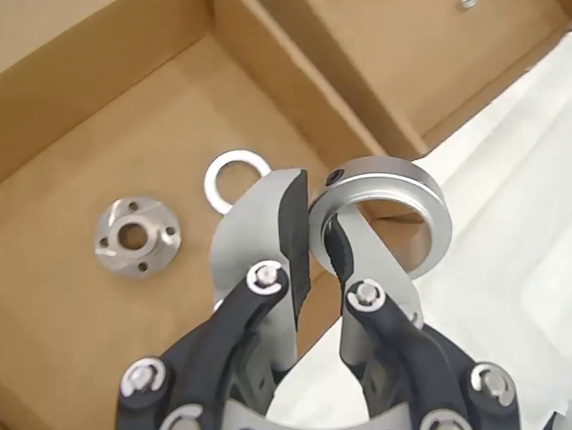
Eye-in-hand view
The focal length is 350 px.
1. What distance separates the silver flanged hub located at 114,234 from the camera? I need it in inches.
Estimated at 8.6 in.
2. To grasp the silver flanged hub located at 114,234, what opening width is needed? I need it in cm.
5.6 cm, roughly.
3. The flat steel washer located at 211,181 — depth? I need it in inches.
Estimated at 9.8 in.
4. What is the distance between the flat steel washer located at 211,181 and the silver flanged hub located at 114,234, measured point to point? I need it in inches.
~2.8 in
